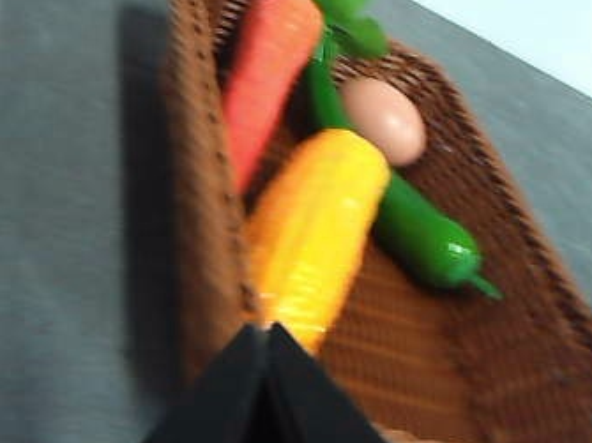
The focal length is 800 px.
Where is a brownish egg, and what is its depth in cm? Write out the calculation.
Pixel: (384, 119)
Edges: (349, 81), (421, 153)
Apparent size = √((421 - 349)² + (153 - 81)²) = 102 px
Physical size ≈ 5.7 cm
Distance = focal length × physical size / apparent size = 800 × 5.7 / 102 = 44.7 cm
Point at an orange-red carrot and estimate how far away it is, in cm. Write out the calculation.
Pixel: (271, 75)
Edges: (230, 74), (286, 100)
Apparent size = √((286 - 230)² + (100 - 74)²) = 62 px
Physical size ≈ 2.9 cm
Distance = focal length × physical size / apparent size = 800 × 2.9 / 62 = 37.4 cm
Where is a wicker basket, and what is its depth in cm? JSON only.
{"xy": [534, 380], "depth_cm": 33.6}
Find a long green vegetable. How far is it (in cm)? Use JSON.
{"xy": [425, 239], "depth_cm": 37.2}
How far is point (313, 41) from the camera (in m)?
0.406
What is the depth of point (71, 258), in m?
0.289
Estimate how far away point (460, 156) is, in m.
0.442
